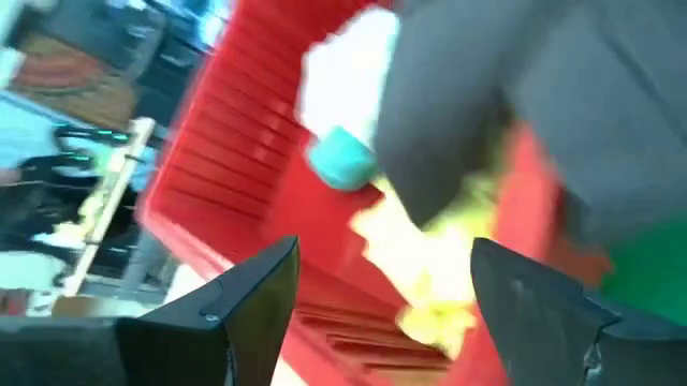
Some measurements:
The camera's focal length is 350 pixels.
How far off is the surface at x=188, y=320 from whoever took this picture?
Close to 5.8 cm.
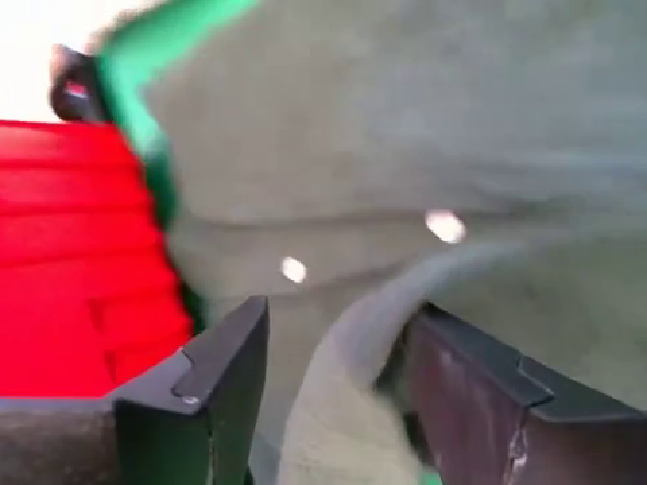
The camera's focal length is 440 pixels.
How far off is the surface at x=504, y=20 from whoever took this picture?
Close to 15.9 cm.
